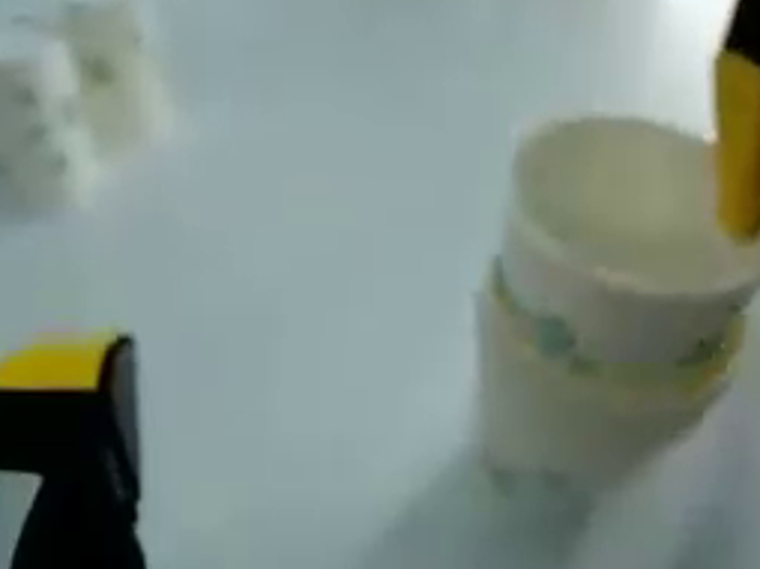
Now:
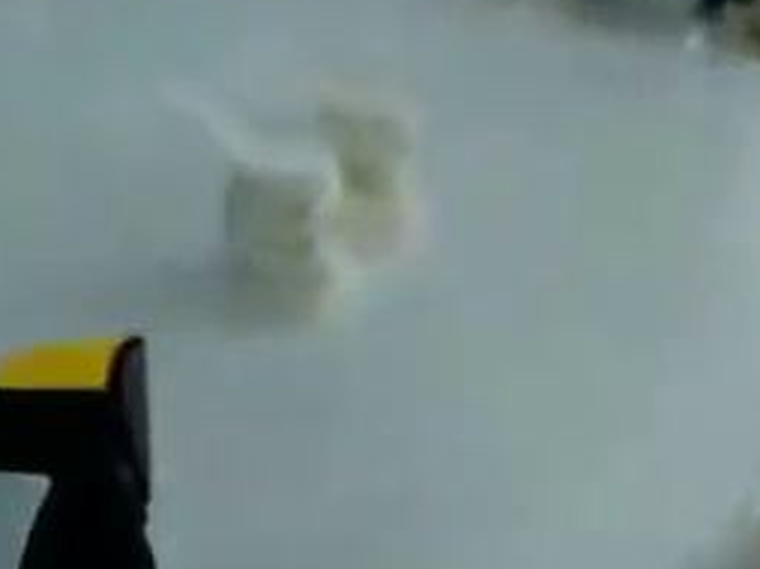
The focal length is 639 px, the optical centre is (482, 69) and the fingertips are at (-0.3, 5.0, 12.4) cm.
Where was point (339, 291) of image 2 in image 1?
[95, 192]
